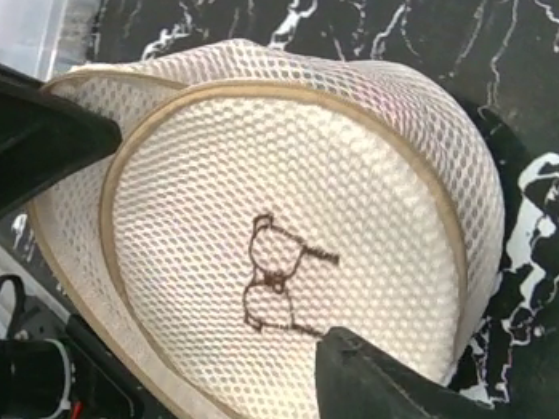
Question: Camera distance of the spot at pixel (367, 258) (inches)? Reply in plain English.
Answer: The range from the camera to the spot at pixel (367, 258) is 10.1 in.

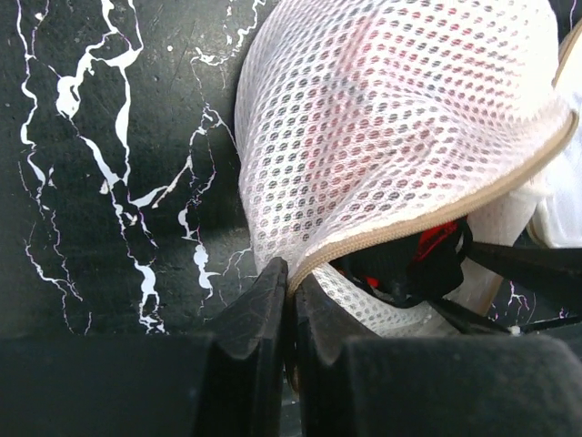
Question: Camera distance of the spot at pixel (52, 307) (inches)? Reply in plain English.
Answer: The range from the camera to the spot at pixel (52, 307) is 8.9 in.

